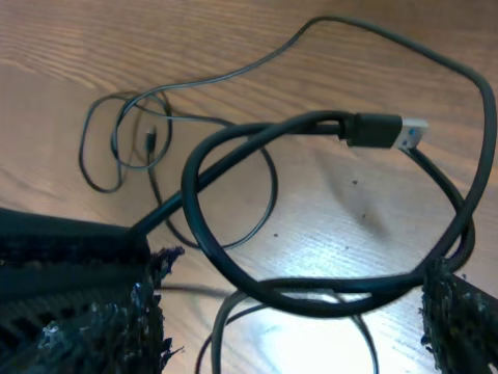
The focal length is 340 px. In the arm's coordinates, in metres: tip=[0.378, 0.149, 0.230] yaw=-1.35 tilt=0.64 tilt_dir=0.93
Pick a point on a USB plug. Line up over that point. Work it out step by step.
USB plug: at (378, 131)
Where the gripper would land: (393, 234)
Error right in the picture ≈ 0.020 m (measured parallel to the ground, though from here the point appears left of the landing spot)
Error up in the picture ≈ 0.057 m
Picture right, in the arm's axes = (cos(yaw), sin(yaw)) = (cos(-1.35), sin(-1.35)) = (0.219, -0.976)
Picture up, in the arm's axes = (-sin(yaw), cos(yaw)) = (0.976, 0.219)
Move = error right · picture right + error up · picture up = 0.020 · (0.219, -0.976) + 0.057 · (0.976, 0.219) = (0.060, -0.007) m
Goal = tip + move = (0.378, 0.149) + (0.060, -0.007) = (0.438, 0.142) m
Distance to move = √(0.060² + (-0.007)²) = 0.060 m
Lined up before moving (within 0.02 m)? 0.060 ≥ 0.02, so no
